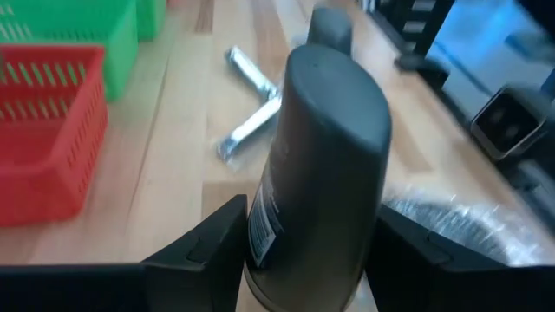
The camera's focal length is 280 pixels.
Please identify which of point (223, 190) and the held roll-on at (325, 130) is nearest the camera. The held roll-on at (325, 130)
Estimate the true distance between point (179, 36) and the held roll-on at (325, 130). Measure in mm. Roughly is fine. 327 mm
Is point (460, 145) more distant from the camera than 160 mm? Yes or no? Yes
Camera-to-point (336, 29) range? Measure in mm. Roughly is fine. 121 mm
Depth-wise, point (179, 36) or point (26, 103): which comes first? Point (26, 103)
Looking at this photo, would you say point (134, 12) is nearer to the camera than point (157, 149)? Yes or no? No
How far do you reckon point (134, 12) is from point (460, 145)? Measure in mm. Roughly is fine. 318 mm
